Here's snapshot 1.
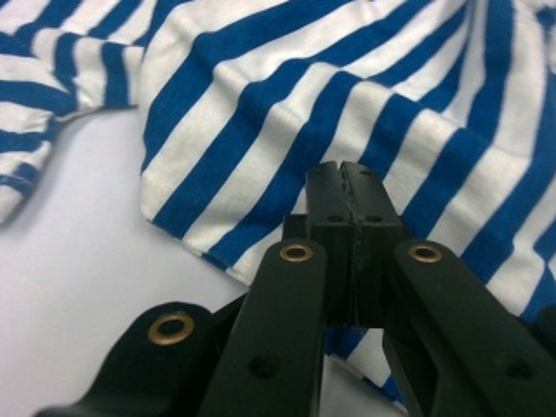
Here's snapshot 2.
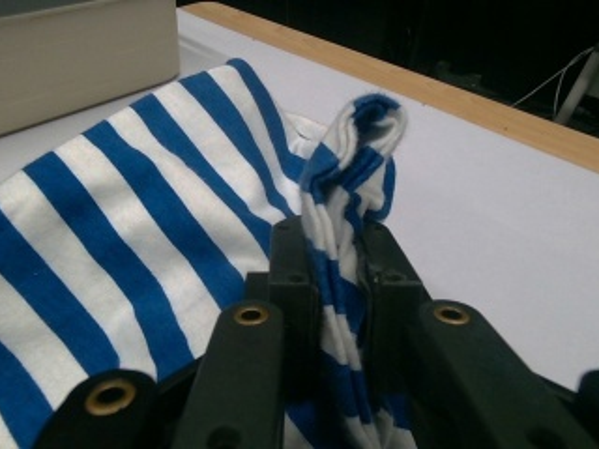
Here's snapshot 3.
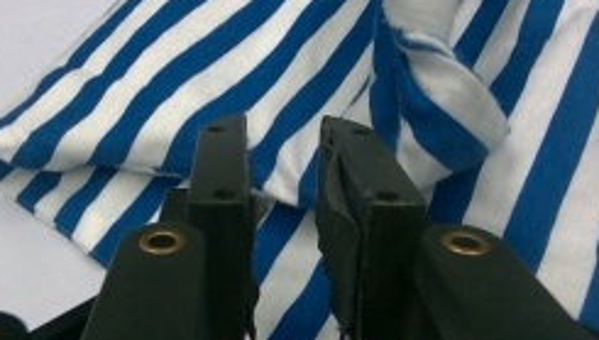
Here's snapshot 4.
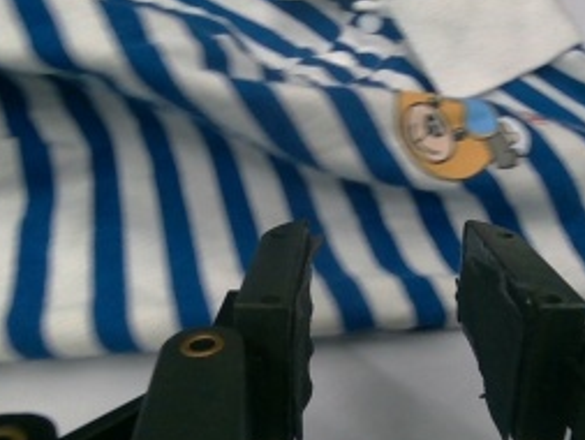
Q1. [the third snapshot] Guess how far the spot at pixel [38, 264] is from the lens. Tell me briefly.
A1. 14.6 cm from the camera.

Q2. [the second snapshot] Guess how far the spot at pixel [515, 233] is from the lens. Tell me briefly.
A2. 23.4 cm or so.

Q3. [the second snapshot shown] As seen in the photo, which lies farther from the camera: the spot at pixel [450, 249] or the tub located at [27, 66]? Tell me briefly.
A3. The tub located at [27, 66] is the farther one.

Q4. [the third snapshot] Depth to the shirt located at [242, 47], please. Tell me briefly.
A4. Roughly 17.3 cm from the viewpoint.

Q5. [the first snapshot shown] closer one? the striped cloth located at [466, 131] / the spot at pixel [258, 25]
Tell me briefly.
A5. The striped cloth located at [466, 131] is closer.

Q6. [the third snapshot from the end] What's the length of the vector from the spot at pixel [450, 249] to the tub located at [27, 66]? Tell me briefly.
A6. Close to 28.6 cm.

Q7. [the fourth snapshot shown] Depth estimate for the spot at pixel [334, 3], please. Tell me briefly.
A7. Depth: 21.1 cm.

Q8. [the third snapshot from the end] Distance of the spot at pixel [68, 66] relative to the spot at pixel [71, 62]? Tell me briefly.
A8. Best guess: 0.4 cm.

